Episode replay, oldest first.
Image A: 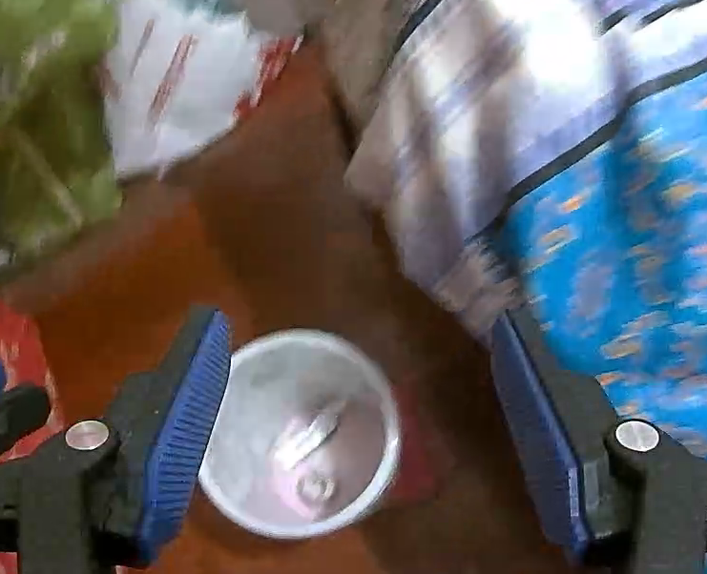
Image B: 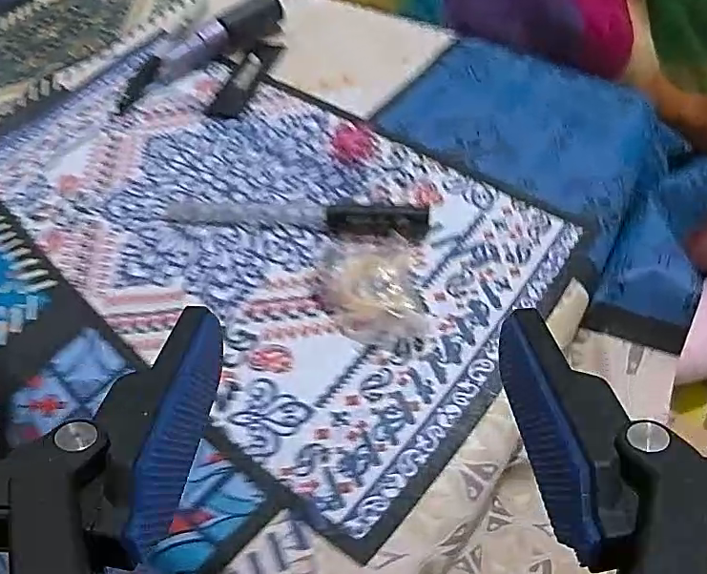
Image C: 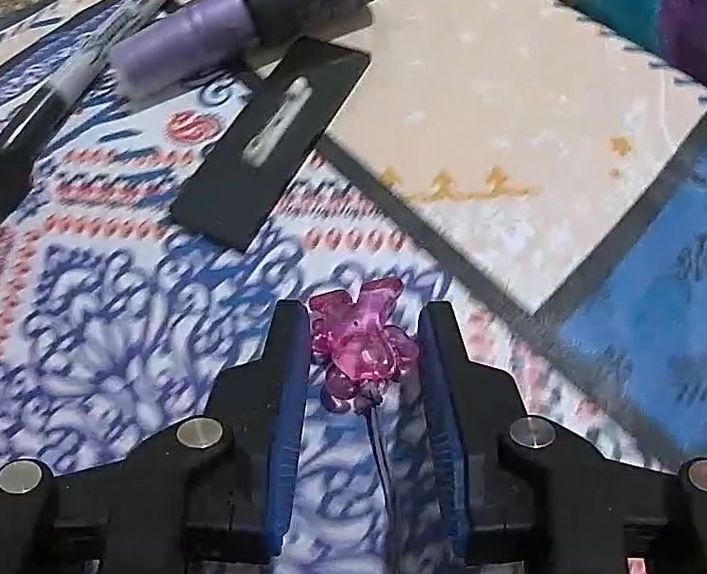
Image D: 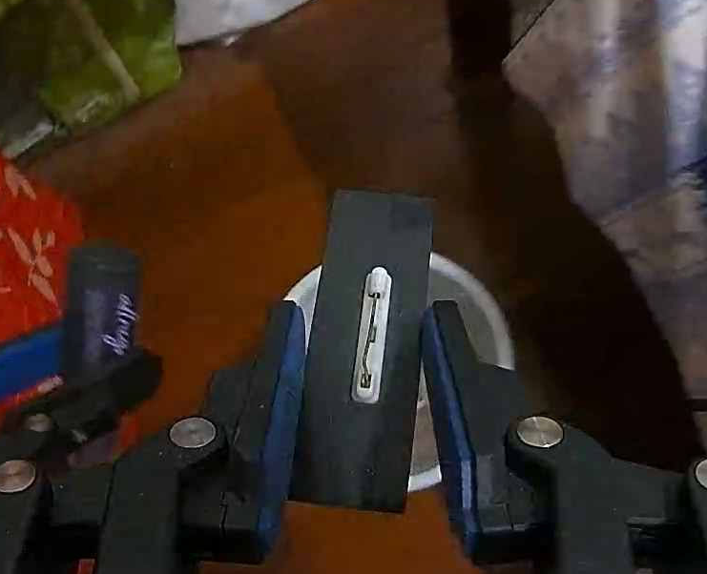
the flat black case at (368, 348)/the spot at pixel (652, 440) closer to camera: The flat black case at (368, 348).
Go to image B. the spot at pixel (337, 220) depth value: 0.26 meters.
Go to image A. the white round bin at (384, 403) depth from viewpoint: 0.49 meters.
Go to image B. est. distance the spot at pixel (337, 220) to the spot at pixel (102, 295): 0.11 meters.
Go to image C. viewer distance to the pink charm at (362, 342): 0.13 meters.
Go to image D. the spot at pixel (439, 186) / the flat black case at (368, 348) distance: 0.55 meters.
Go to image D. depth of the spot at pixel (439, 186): 0.65 meters.
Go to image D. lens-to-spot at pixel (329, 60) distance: 0.73 meters.
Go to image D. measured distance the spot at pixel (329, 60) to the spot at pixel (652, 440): 0.60 meters.
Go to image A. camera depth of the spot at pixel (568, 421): 0.09 meters.
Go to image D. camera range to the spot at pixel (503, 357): 0.40 meters.
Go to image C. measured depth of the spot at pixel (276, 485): 0.08 meters.
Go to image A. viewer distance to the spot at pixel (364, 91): 0.39 meters.
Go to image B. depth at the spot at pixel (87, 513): 0.07 meters.
